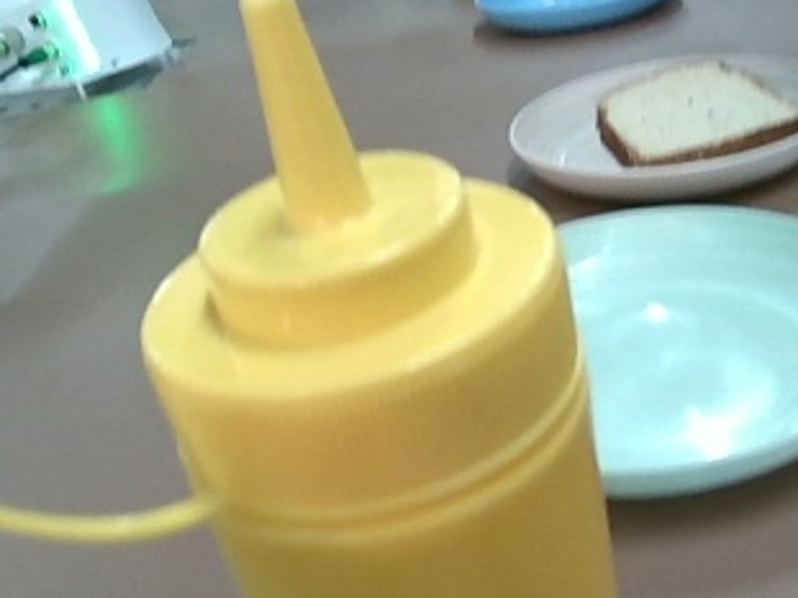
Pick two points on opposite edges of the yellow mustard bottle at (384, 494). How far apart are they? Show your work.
Actual size ≈ 5.4 cm
Endpoints: (218, 529), (595, 451)
Size in pixels = sqrt((595 - 218)^2 + (529 - 451)^2) = 385 px
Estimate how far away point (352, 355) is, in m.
0.122
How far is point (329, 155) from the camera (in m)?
0.130
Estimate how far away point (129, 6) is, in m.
1.035
